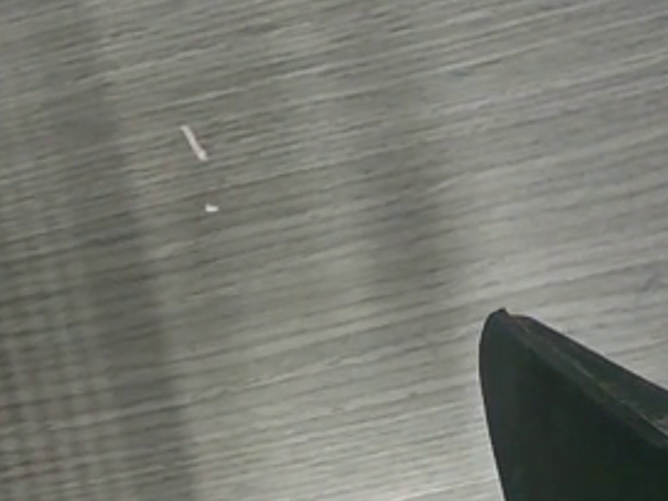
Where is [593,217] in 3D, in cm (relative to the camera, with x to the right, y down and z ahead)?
(6.4, -0.9, 25.0)

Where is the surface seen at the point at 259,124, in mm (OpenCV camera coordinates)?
(-20, -33, 251)

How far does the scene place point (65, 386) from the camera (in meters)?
0.253

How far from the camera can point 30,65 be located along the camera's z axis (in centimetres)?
25.1

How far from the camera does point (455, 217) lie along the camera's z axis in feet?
0.822

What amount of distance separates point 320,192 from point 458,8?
0.059 metres

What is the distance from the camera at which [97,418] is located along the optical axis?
0.253 meters

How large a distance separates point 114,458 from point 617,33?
0.170 meters

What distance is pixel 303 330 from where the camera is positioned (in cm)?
25.2

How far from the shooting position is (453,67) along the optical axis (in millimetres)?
250

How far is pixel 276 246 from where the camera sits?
0.825 ft

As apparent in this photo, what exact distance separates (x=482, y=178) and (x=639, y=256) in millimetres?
43

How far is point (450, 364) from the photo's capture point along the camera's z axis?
0.252 metres

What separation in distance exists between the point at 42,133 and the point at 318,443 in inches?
4.31

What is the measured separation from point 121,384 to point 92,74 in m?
0.083

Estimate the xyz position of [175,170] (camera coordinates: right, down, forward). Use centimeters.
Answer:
(-4.2, -2.1, 25.1)

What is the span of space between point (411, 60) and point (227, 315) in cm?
8.1

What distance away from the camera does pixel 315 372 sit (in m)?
0.252
